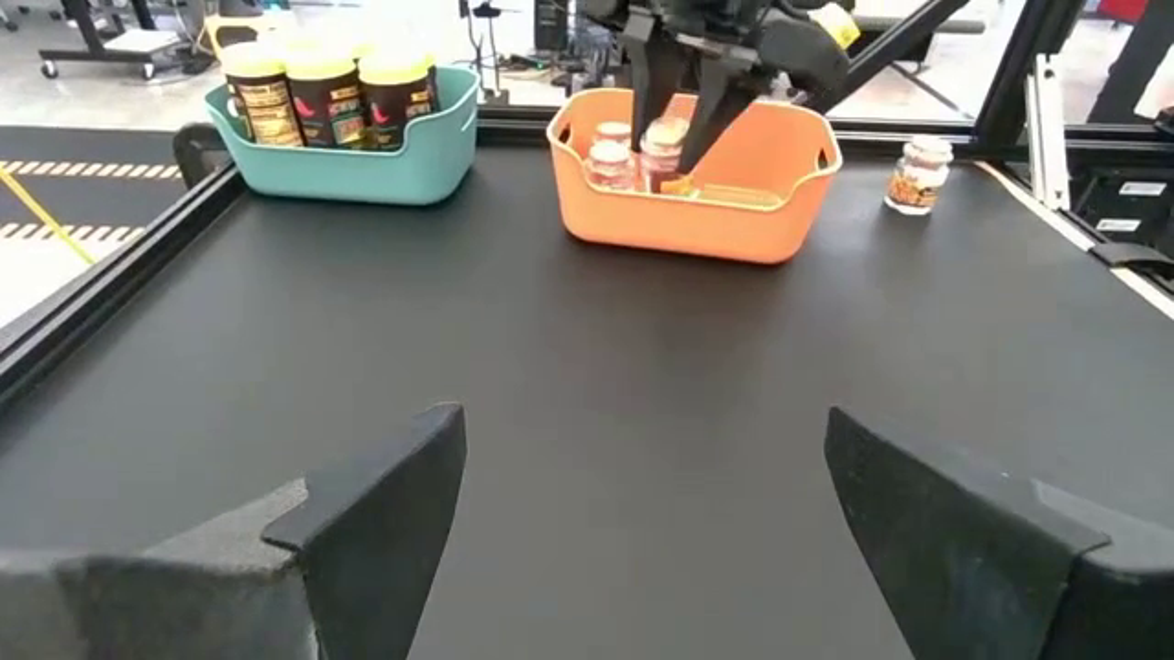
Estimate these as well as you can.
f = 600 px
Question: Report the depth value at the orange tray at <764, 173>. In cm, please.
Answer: 51.7 cm

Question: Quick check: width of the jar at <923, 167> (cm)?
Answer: 3.9 cm

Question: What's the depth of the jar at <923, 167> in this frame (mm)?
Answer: 498 mm

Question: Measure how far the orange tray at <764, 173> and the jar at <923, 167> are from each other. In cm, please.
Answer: 13.1 cm

